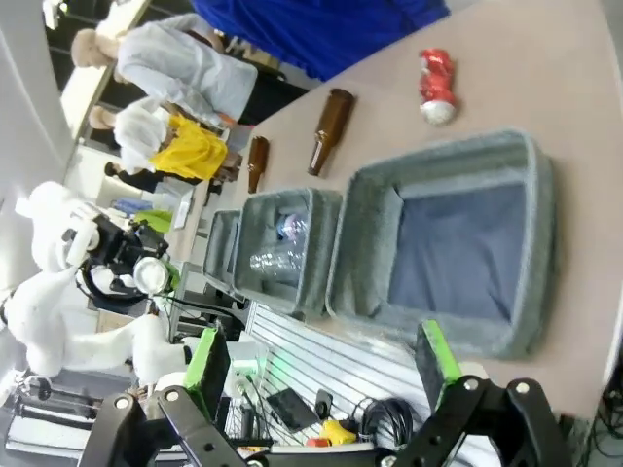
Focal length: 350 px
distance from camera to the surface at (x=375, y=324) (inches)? 15.6 in
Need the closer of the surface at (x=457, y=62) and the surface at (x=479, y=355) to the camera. the surface at (x=479, y=355)
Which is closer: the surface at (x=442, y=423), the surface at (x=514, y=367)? the surface at (x=442, y=423)
